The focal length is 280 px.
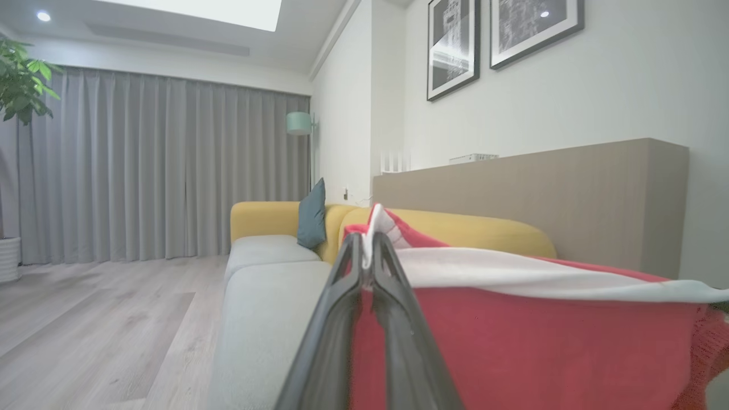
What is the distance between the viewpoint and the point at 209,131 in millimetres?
3302

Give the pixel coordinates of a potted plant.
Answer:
(20, 74)

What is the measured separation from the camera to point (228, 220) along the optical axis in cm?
344.6

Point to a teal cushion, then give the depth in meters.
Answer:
[312, 216], 1.936 meters

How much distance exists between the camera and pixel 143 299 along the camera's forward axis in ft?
6.262

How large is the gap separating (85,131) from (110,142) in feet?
0.856

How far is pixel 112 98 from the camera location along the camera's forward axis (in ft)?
9.444

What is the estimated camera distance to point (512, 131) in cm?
124.6

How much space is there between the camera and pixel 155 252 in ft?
10.258

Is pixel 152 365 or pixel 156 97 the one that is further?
pixel 156 97

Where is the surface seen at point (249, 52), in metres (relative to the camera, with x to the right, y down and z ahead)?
(-1.331, -1.924, 3.176)

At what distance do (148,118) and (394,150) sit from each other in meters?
2.875

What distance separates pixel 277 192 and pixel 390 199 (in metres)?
2.348

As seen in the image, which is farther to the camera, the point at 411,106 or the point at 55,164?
the point at 55,164

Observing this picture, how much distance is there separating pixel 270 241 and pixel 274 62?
248.5 cm

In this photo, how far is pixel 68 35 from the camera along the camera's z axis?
259.5 centimetres

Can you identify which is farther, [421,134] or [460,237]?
[421,134]

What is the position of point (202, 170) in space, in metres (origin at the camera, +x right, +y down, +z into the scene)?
(-1.935, -0.561, 3.292)

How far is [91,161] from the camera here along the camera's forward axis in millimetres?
2857
